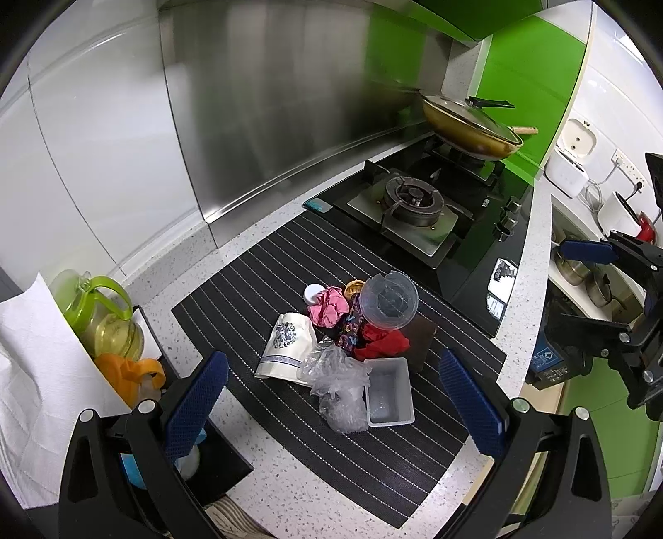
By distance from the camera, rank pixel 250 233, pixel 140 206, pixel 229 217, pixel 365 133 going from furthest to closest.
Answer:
pixel 365 133
pixel 250 233
pixel 229 217
pixel 140 206

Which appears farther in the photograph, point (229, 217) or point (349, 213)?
point (349, 213)

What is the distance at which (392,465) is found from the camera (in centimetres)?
24.0

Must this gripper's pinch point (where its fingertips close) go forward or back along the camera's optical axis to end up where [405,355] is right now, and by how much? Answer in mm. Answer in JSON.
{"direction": "forward", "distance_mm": 166}

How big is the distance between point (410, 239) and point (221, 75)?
1.308 feet

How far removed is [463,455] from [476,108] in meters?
0.80

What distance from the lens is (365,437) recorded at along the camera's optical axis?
0.26 meters

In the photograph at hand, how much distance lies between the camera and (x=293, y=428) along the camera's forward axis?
261mm

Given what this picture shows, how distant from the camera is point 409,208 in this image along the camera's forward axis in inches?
17.07

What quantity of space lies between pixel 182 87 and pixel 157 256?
24.3 cm

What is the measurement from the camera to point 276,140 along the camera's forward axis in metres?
0.37

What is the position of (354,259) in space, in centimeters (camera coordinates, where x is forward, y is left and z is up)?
(41.2, -3.4, 3.4)

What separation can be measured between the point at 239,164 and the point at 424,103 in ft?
1.77

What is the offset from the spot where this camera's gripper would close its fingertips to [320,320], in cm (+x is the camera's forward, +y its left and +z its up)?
(19.2, 1.6, -1.6)

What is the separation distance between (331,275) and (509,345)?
12.58 inches

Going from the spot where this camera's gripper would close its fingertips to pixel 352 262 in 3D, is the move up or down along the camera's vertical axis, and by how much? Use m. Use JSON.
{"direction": "up", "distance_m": 0.063}

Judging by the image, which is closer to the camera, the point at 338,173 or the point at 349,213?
the point at 349,213

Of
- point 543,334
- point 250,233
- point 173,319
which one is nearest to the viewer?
point 173,319

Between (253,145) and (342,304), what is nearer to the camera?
(342,304)

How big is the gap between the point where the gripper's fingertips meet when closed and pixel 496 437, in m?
0.09

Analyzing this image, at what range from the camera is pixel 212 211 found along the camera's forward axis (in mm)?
363

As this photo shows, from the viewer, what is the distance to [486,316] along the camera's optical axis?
36.0 cm

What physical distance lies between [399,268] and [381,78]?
0.45 metres

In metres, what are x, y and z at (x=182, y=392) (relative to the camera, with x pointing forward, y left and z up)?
(0.071, 0.052, -0.039)

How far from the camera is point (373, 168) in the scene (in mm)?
482

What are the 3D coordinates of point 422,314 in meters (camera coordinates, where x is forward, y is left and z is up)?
(0.363, -0.132, -0.051)

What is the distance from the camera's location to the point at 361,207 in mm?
471
